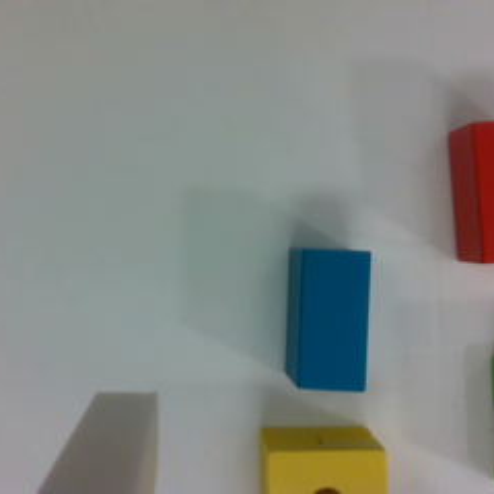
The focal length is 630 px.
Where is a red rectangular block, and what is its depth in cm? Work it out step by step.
Pixel: (482, 147)
Opposite edges: (482, 122), (482, 262)
Size in the image = 262 - 122 = 140 px
Physical size ≈ 5.8 cm
Depth = focal length · physical size / size in the image = 630 · 5.8 / 140 = 26.1 cm
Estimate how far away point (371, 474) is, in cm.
26.8
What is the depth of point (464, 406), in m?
0.30
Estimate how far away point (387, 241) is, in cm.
29.2
